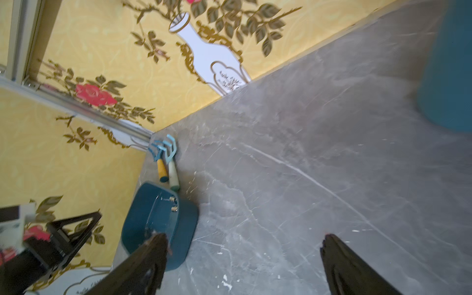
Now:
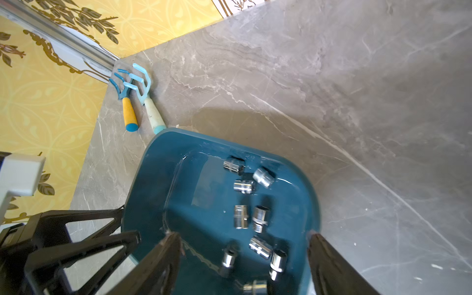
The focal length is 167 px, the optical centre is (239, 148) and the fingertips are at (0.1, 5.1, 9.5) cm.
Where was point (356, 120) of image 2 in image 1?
[301, 148]
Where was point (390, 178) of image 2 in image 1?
[324, 180]
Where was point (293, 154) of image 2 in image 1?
[268, 177]
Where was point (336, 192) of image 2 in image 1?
[295, 196]
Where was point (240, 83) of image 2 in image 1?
[233, 137]
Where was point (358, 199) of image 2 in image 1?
[308, 198]
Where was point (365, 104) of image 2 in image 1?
[305, 138]
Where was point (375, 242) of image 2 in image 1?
[321, 224]
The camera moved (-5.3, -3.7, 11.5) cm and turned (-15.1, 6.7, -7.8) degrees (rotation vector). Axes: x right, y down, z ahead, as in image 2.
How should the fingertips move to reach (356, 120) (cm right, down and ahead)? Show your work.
Same point in image 1: (301, 148)
Lens distortion: small
With the camera's turn undone = (301, 148) rotated by (15.1, -6.7, 7.8) degrees = (283, 111)
Disparity in x = 283 - 356 = -73 px
Pixels from centre = 283 - 239 = 44 px
Depth = (focal length * move right - pixels from centre * move ahead) / disparity = (167 * (-5.3) - 44 * 11.5) / (-73) = (-885.1 - 506) / (-73) = -1391.1 / (-73) = 19.1 cm
Right of the camera ≈ 13.5 cm
Down from the camera ≈ -3.0 cm
Offset = (right, down, depth) - fingertips = (13.5, -3.0, 19.1) - (0.1, 5.1, 9.5) = (13.4, -8.1, 9.6) cm
Between the fingers? no
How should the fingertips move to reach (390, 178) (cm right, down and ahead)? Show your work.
Same point in image 1: (324, 180)
Lens distortion: small
With the camera's turn undone = (324, 180) rotated by (15.1, -6.7, 7.8) degrees = (297, 144)
Disparity in x = 297 - 390 = -93 px
Pixels from centre = 297 - 239 = 58 px
Depth = (focal length * move right - pixels from centre * move ahead) / disparity = (167 * (-5.3) - 58 * 11.5) / (-93) = (-885.1 - 667) / (-93) = -1552.1 / (-93) = 16.7 cm
Right of the camera ≈ 15.2 cm
Down from the camera ≈ 2.8 cm
Offset = (right, down, depth) - fingertips = (15.2, 2.8, 16.7) - (0.1, 5.1, 9.5) = (15.1, -2.3, 7.2) cm
Between the fingers? no
